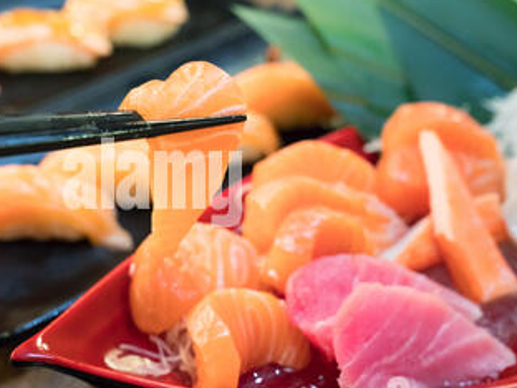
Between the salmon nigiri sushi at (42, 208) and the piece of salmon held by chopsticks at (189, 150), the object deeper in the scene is the salmon nigiri sushi.
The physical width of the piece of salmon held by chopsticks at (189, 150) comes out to 0.041 m.
